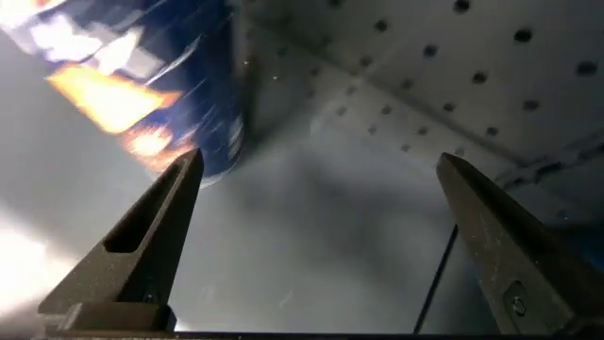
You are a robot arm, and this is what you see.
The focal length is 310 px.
> How far is the blurred blue can @ x=141, y=85 from the spot at x=335, y=325?
a. 310mm
b. 169mm
b
> Figure out the depth difference between the blurred blue can @ x=141, y=85 and the closer spot at x=143, y=235
a. 9mm
b. 16mm
c. 49mm
d. 28mm
d
> is the spot at x=27, y=144 further away than 520mm from cam
a. No
b. Yes
a
> Does the spot at x=368, y=308 appear deeper in the image than the spot at x=139, y=244?
a. No
b. Yes
b
> Depth of the spot at x=335, y=325 from the viewer?
a. 100mm
b. 190mm
b
> Can you tell how far the spot at x=541, y=295 is from the camera?
a. 26mm
b. 68mm
c. 16mm
d. 42mm
b
> Does the gap between the lens and the spot at x=498, y=304 exceed 60mm?
a. No
b. Yes
b
